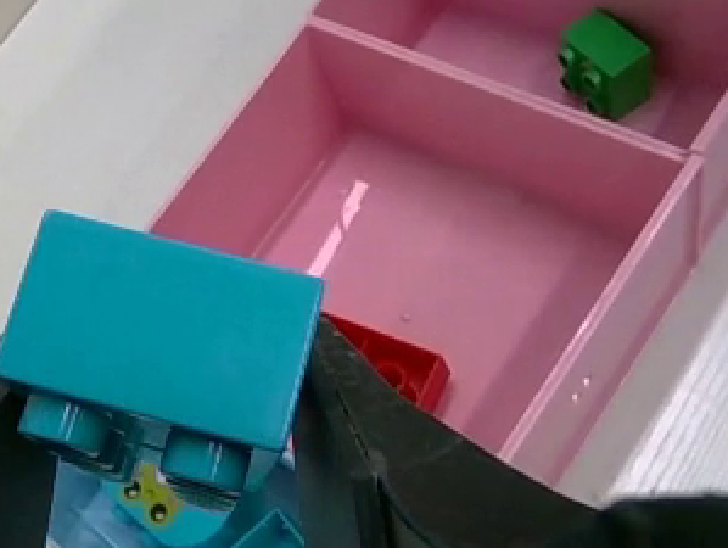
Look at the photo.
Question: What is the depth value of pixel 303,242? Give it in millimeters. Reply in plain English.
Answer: Along the camera's viewing axis, pixel 303,242 is 427 millimeters out.

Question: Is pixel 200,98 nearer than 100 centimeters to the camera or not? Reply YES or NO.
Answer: YES.

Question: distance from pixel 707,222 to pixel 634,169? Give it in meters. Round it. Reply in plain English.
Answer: Pixel 707,222 and pixel 634,169 are 0.05 meters apart.

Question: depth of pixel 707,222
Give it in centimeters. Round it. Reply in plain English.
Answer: The distance between the lens and pixel 707,222 is 37 centimeters.

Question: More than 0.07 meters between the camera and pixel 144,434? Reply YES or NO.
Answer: YES.

